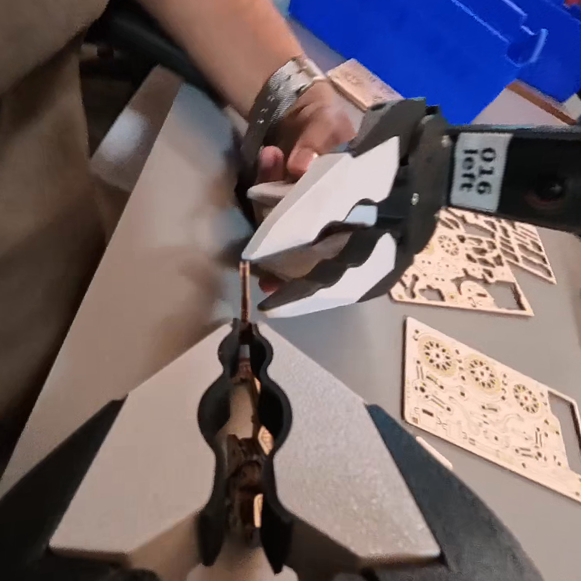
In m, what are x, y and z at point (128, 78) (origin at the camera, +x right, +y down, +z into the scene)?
(-0.574, -0.708, 1.512)

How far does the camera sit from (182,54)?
0.367m

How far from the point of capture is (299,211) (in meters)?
0.172

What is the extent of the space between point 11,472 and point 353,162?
0.189 m

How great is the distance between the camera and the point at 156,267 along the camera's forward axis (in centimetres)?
24.2

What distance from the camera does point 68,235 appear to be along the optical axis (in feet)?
0.686

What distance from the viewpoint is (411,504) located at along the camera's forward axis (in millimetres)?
69

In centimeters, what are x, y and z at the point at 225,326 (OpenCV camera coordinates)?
(-2.0, 1.2, 12.3)

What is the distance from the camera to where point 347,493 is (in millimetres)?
70

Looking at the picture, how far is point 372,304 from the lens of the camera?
31.3 centimetres

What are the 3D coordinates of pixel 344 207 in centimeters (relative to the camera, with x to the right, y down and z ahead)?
(2.1, -3.3, 18.9)

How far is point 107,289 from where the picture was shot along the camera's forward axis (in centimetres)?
21.6

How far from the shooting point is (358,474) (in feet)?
0.242
